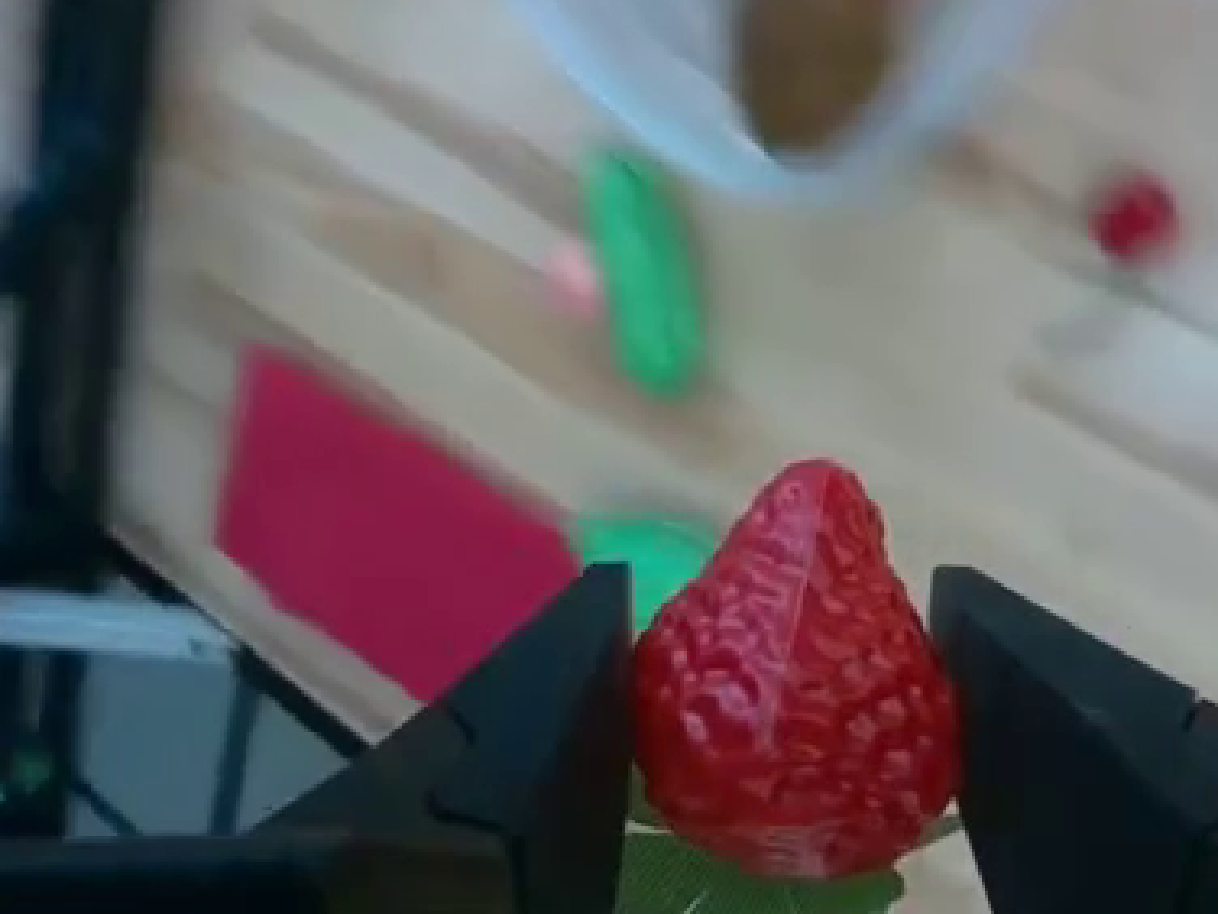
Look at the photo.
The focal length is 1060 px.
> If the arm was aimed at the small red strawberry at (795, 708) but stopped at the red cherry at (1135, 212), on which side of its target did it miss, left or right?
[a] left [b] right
[b]
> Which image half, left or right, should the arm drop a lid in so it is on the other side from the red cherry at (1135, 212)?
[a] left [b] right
[a]
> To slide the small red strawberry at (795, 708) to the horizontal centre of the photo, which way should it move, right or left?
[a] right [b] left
[b]
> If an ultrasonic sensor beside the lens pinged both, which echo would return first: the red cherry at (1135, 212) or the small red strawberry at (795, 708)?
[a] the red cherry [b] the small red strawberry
[b]
